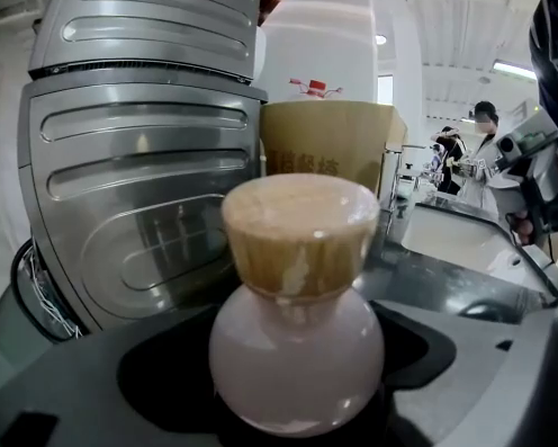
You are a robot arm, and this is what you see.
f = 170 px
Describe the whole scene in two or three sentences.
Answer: A shiny object with a round pale-pink lower part and a flared tan top is in the centre, close to the camera. Behind it are grey metal panels with pressed grooves, a cardboard box and a dark countertop with a white sink. In the bright room beyond, people can be seen at the right near some equipment.
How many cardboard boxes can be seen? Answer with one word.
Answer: One
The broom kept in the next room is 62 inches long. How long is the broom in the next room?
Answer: The broom is 62 inches long.
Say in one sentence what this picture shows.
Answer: A rounded pale-pink object with a wide tan top stands close to the camera on a counter, with metal panels, a cardboard box and a sink behind it.
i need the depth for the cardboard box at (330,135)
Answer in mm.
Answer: 484 mm.
